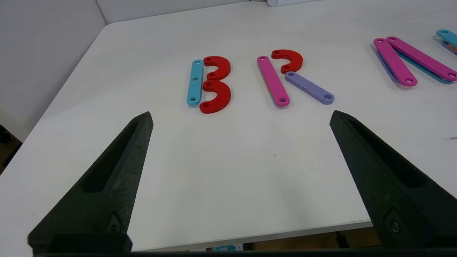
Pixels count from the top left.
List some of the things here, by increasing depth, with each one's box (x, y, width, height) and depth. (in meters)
1. pink plastic strip: [386, 36, 71, 45]; 0.306 m
2. pink plastic strip: [373, 38, 44, 48]; 0.310 m
3. purple plastic strip: [285, 71, 49, 34]; 0.313 m
4. pink plastic strip: [257, 56, 33, 51]; 0.318 m
5. red curved plastic piece: [199, 80, 32, 34]; 0.337 m
6. light blue plastic strip: [186, 59, 18, 46]; 0.344 m
7. red curved plastic piece: [271, 49, 32, 25]; 0.377 m
8. red curved plastic piece: [204, 56, 27, 24]; 0.394 m

